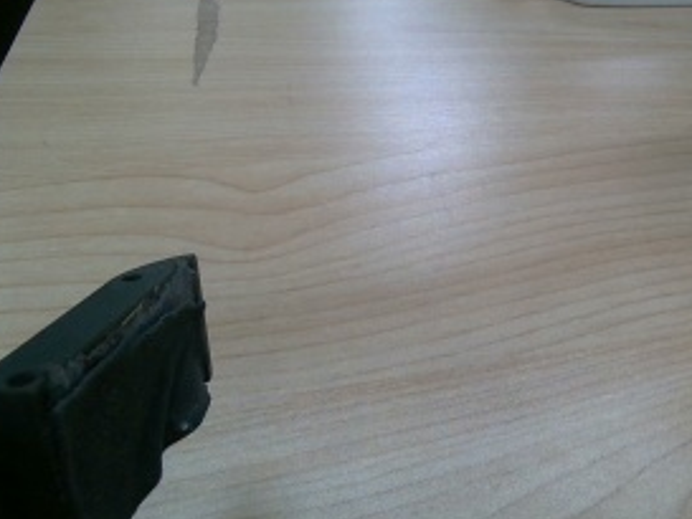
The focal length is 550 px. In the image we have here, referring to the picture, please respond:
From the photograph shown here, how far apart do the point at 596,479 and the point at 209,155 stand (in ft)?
0.485

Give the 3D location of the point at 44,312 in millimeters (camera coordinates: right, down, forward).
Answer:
(-73, 13, 144)

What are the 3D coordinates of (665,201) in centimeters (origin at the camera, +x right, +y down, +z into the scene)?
(10.8, -2.0, 17.3)

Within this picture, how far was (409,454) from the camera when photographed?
0.384 feet

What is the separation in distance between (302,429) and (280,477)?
0.011 metres

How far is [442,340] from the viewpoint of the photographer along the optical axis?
0.137 metres

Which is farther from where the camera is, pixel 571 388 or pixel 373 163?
pixel 373 163

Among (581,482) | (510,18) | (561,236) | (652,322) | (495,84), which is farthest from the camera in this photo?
(510,18)

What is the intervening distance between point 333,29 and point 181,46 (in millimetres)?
65

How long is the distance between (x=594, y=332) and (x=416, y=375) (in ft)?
0.163

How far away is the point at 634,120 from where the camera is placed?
0.679 feet

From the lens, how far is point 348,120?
20.2cm

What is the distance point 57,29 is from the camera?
9.60 inches

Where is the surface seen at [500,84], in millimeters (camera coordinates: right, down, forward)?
(64, -72, 222)

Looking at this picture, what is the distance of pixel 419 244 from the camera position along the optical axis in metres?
0.160

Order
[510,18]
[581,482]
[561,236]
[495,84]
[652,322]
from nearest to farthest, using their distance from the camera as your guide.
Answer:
[581,482] → [652,322] → [561,236] → [495,84] → [510,18]

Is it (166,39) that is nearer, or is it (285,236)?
(285,236)

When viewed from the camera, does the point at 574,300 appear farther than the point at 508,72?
No

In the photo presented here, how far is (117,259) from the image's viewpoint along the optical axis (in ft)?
0.512

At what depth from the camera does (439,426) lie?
12.1 cm

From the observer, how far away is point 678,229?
0.540 feet

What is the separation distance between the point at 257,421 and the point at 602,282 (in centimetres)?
10.0

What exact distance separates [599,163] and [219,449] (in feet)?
0.506
